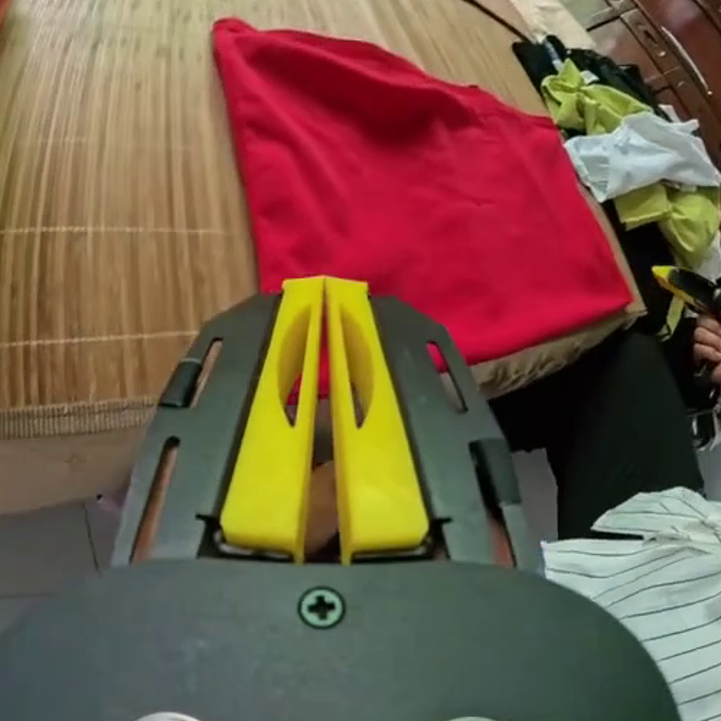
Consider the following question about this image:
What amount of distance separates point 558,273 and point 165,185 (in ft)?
1.84

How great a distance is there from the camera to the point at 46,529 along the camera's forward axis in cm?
67.7

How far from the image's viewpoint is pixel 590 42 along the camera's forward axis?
118.1cm

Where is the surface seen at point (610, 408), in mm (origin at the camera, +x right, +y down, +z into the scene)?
(470, 105, 696)

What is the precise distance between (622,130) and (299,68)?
860 millimetres

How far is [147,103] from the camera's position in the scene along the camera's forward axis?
0.28 meters

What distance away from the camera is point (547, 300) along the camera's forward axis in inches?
21.52

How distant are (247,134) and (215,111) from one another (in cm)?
4.5

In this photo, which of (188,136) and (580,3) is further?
(580,3)

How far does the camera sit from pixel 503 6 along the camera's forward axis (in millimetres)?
985

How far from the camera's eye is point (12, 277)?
0.678 feet

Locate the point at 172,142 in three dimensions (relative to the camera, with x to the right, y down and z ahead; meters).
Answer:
(-0.163, -0.186, 0.293)

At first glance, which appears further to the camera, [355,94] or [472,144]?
[472,144]

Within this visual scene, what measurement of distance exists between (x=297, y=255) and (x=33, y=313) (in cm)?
21.1

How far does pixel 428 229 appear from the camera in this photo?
1.443 feet

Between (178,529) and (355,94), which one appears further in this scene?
(355,94)

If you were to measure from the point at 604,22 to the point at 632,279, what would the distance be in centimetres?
139.2

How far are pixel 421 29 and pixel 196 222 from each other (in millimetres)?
662

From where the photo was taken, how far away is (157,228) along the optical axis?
0.900 ft

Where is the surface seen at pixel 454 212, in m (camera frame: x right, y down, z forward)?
(0.120, -0.178, 0.472)

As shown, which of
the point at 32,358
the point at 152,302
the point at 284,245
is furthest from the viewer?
the point at 284,245

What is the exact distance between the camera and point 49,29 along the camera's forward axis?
0.23 m

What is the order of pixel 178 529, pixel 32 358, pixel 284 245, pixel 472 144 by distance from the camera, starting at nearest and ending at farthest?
1. pixel 178 529
2. pixel 32 358
3. pixel 284 245
4. pixel 472 144
